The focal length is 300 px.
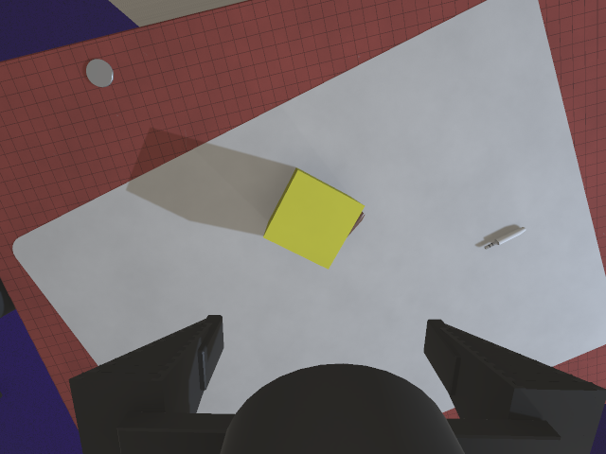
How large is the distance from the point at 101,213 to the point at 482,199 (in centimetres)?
39.3

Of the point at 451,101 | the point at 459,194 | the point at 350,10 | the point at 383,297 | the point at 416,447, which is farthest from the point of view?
the point at 383,297

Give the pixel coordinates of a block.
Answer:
[312, 218]

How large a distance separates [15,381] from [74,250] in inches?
52.35

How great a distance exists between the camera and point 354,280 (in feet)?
1.086

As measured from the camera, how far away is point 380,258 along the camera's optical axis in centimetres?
32.6

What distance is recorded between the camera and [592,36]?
0.284 metres

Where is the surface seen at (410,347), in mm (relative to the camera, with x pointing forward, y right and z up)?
(354, 127, -143)

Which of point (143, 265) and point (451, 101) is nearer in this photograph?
point (451, 101)

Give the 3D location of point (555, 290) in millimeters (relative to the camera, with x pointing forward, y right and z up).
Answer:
(345, 290, -73)

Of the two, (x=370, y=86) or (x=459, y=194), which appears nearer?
(x=370, y=86)

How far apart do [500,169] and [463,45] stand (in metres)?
0.126

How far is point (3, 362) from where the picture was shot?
1126 mm

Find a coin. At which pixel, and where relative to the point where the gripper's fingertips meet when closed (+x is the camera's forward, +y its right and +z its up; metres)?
(99, 73), offset (0.136, -0.194, 0.189)

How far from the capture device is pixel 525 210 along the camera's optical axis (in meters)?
0.321

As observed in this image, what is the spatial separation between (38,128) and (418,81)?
363mm

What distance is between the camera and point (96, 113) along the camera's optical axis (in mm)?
282

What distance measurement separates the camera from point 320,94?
0.285 meters

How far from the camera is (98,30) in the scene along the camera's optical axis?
890 millimetres

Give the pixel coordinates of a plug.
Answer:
(507, 236)
